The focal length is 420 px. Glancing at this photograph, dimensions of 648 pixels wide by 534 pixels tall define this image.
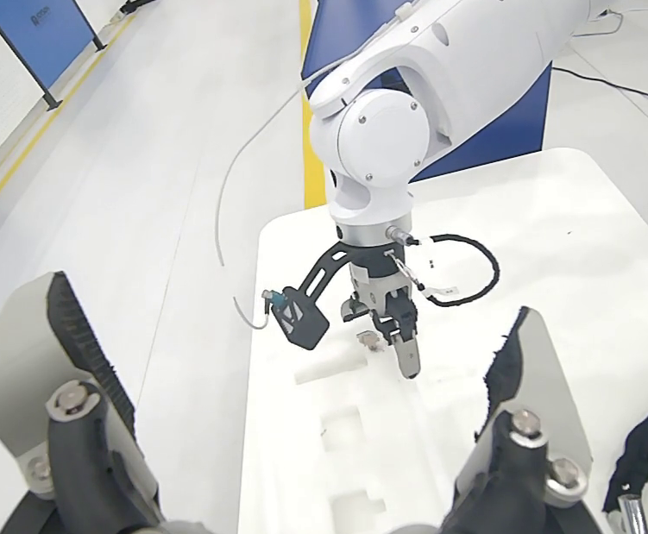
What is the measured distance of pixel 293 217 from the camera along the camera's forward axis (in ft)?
2.681

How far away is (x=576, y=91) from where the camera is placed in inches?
73.52

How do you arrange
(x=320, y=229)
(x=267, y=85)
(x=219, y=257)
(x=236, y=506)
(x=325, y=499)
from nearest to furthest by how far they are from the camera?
(x=325, y=499), (x=320, y=229), (x=236, y=506), (x=219, y=257), (x=267, y=85)

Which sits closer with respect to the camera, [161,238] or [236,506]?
[236,506]

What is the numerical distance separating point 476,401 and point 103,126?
3405mm

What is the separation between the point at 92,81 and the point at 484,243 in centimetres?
448.1

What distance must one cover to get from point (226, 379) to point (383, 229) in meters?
1.108

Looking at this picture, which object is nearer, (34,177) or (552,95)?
(552,95)

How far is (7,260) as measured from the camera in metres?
2.202

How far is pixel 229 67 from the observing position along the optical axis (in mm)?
3121

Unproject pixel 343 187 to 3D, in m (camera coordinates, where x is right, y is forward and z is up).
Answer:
(0.018, 0.386, 0.073)

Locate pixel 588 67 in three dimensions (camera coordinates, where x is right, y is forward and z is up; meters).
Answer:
(1.224, 1.959, 0.924)

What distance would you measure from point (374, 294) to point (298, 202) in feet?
4.914

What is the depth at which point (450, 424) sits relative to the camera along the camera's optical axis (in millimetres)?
483

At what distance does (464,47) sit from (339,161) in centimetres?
12.5

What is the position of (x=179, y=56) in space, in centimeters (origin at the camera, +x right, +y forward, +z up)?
(-126.7, 362.1, 185.6)

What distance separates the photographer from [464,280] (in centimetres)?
61.6

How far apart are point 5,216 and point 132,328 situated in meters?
1.743

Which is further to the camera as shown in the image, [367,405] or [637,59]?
[637,59]

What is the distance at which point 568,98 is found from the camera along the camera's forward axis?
6.093 feet

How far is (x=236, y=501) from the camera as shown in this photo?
42.37 inches

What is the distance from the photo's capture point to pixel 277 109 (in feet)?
8.196

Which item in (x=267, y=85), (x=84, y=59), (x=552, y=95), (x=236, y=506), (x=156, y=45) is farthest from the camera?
(x=84, y=59)
